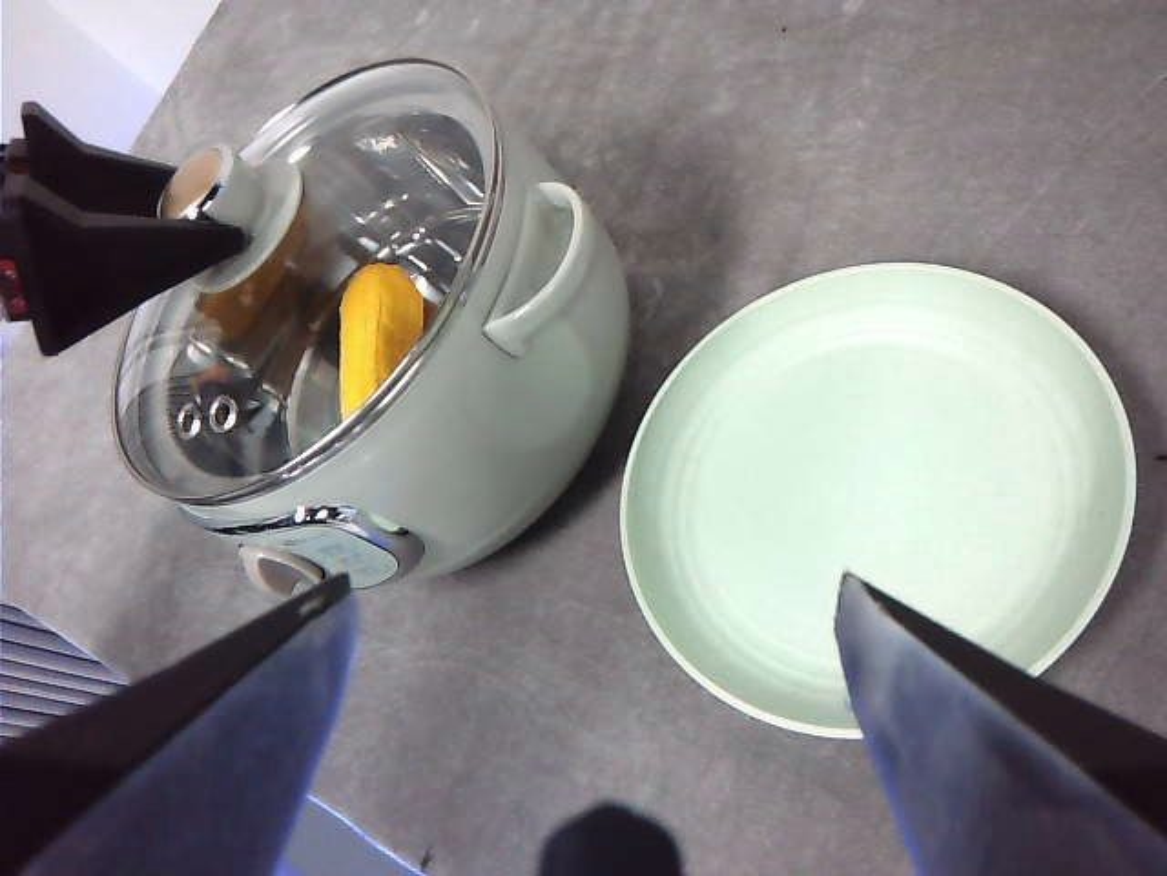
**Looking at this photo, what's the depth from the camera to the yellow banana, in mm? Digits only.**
433

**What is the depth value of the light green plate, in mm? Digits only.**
338

